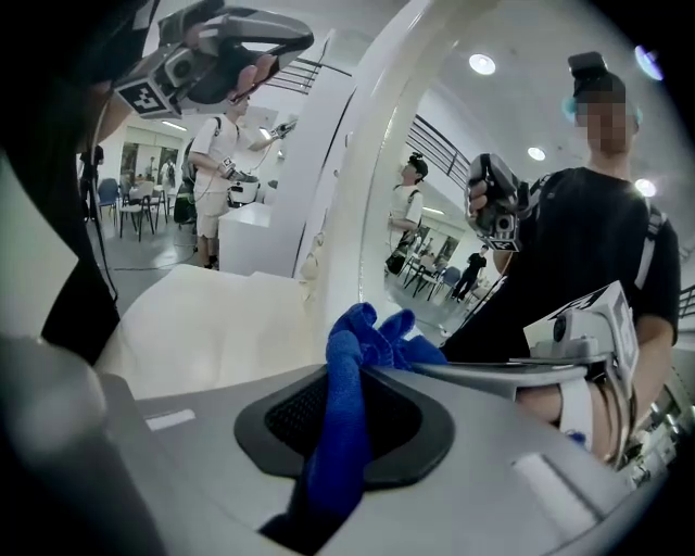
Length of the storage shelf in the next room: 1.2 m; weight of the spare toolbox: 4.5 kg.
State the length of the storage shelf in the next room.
The storage shelf in the next room is 1.2 m long.
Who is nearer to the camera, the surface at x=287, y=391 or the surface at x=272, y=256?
From the camera's viewpoint, the closer of the surface at x=287, y=391 and the surface at x=272, y=256 is the surface at x=287, y=391.
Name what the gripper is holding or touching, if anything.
A blue cloth.
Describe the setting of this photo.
It is a bright indoor room with white walls, ceiling lights, railings and chairs in the background.
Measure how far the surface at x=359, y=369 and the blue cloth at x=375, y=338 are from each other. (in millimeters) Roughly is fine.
Going straight from the surface at x=359, y=369 to the blue cloth at x=375, y=338 covers 24 mm.
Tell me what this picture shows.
A fisheye view from a gripper with a blue cloth shows a person in a black shirt with handheld gripper devices beside a glossy white surface that shows reflections, with other people and chairs in the background.
